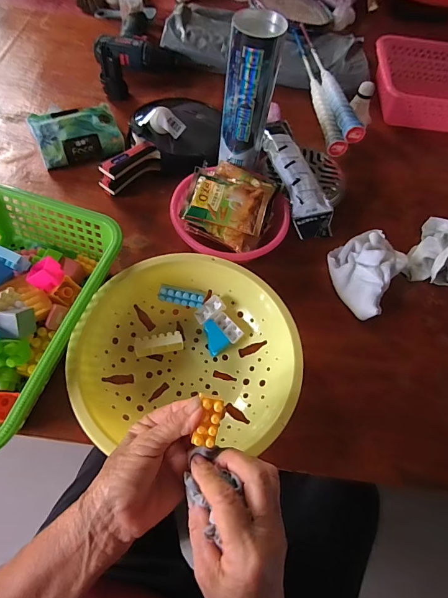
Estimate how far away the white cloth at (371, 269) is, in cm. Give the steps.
Edges: (328, 253), (380, 314)
Physical size: about 11.6 cm
Apparent size = sqrt((380 - 328)^2 + (314 - 253)^2) = 80 px
Focal length: about 350 px
Depth = focal length * physical size / apparent size = 350 * 11.6 / 80 = 50.8 cm
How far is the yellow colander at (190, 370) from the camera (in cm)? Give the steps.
Edges: (65, 358), (304, 358)
Physical size: about 28.7 cm
Apparent size = 304 - 65 = 239 px
Depth = focal length * physical size / apparent size = 350 * 28.7 / 239 = 42.0 cm
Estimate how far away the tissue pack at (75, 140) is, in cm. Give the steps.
Edges: (36, 143), (118, 126)
Physical size: about 14.1 cm
Apparent size = sqrt((118 - 36)^2 + (143 - 126)^2) = 84 px
Depth = focal length * physical size / apparent size = 350 * 14.1 / 84 = 58.8 cm
